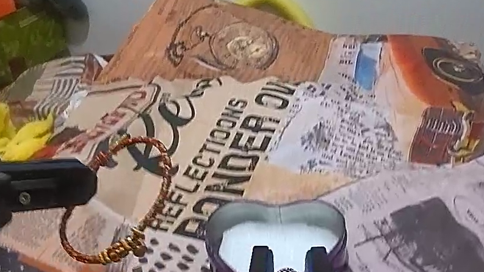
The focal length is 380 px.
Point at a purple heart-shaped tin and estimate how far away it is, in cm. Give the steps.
Position in the image: (295, 227)
Opposite edges: (206, 247), (346, 236)
Apparent span = √((346 - 206)² + (247 - 236)²) = 140 px
Actual span ≈ 9.7 cm
Distance from the camera = focal length × actual span / apparent span = 380 × 9.7 / 140 = 26.3 cm
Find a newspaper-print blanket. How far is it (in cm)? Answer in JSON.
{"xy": [397, 131], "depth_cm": 45.2}
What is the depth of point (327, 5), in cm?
139.2
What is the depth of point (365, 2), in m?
1.358
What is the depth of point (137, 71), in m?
0.643
